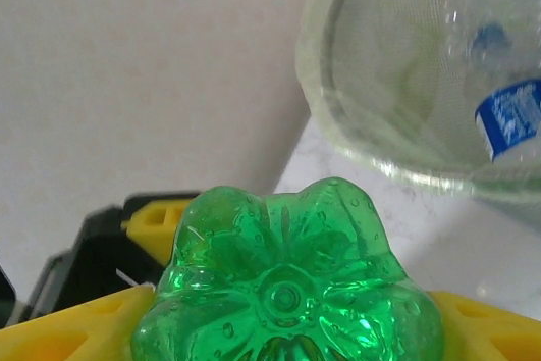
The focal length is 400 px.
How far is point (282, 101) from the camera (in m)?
0.80
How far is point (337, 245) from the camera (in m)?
0.08
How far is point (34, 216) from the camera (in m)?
0.59
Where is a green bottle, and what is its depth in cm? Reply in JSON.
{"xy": [288, 301], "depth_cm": 7.2}
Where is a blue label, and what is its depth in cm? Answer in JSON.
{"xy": [509, 115], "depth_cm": 25.8}
